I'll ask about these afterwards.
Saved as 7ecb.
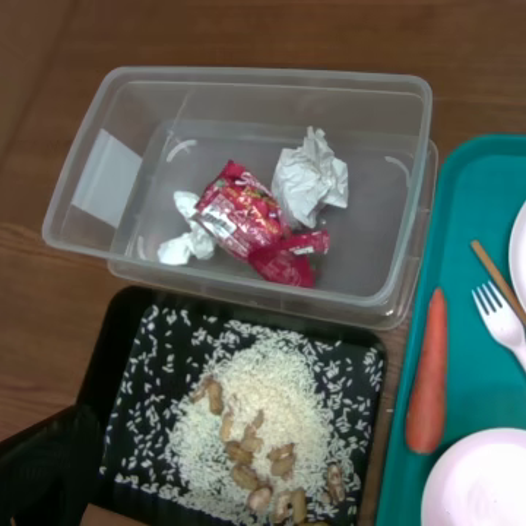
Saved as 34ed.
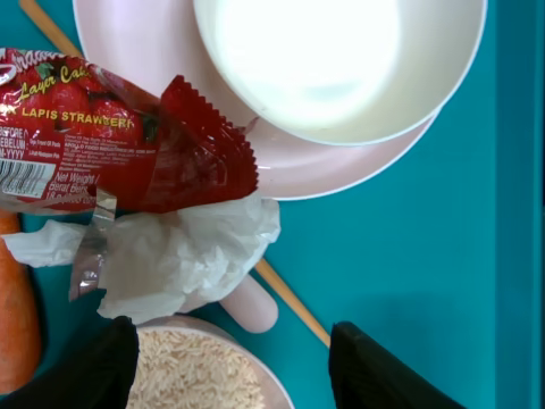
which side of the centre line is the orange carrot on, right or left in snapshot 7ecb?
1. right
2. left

1

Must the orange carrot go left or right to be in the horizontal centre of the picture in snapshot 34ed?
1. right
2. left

1

